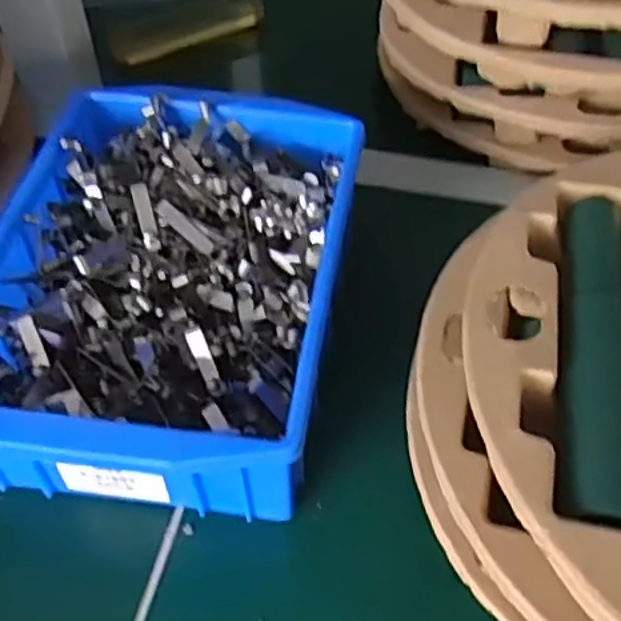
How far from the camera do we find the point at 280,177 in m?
0.460

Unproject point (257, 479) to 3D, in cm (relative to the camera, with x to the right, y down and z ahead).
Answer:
(-2.3, 7.8, 35.6)

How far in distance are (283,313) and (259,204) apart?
0.070 metres

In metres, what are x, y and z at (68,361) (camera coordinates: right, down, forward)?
(-0.119, 0.027, 0.400)

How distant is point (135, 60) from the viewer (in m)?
0.669

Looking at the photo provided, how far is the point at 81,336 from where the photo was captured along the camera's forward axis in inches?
16.25

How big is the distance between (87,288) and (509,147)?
304mm

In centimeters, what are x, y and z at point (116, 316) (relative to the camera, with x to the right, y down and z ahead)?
(-9.9, 0.4, 41.8)

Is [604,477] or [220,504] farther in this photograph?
[220,504]

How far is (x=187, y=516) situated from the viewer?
0.388m

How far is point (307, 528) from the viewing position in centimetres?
38.4

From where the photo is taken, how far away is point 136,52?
2.212ft

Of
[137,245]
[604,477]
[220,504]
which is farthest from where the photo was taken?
[137,245]

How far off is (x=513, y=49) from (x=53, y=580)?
413 mm

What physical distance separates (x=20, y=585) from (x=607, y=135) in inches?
17.31

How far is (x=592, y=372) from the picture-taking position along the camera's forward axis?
31.1 centimetres

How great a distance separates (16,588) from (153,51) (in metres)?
0.457

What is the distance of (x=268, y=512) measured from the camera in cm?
38.0

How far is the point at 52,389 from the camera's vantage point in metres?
0.390

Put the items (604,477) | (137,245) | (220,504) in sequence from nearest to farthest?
(604,477) < (220,504) < (137,245)

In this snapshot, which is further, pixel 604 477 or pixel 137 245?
pixel 137 245

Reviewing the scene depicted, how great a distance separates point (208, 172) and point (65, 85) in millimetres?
150
